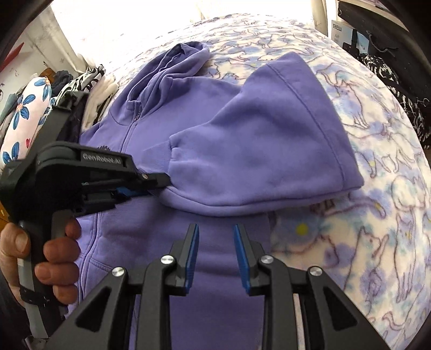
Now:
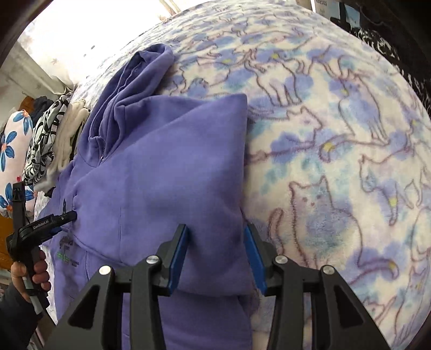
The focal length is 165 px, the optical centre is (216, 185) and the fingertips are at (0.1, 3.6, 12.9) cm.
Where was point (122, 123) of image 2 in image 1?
[166, 92]
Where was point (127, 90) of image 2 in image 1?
[173, 68]
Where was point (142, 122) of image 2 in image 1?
[182, 94]
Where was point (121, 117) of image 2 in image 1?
[167, 87]
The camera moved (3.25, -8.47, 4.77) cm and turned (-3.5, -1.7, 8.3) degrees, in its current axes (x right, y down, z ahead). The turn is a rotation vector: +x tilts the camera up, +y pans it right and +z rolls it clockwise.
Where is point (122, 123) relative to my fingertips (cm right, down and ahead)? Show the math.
Match in image 1: (166, 92)
Lens distortion: too large to triangulate
Estimated depth: about 21.8 cm
Right of the camera: about -14.8 cm
Down from the camera: about -9.8 cm
Offset = (right, down, depth) - fingertips = (-14.8, -9.8, 21.8) - (0.1, 3.6, 12.9) = (-14.9, -13.4, 8.9) cm
Between the fingers? no
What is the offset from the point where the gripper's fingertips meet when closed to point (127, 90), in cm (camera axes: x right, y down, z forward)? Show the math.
Match in image 1: (173, 68)
Lens distortion: too large to triangulate
Estimated depth: about 20.9 cm
Right of the camera: about -14.5 cm
Down from the camera: about -15.6 cm
Offset = (right, down, depth) - fingertips = (-14.5, -15.6, 20.9) - (0.1, 3.6, 12.9) = (-14.6, -19.2, 8.0) cm
Between the fingers? no
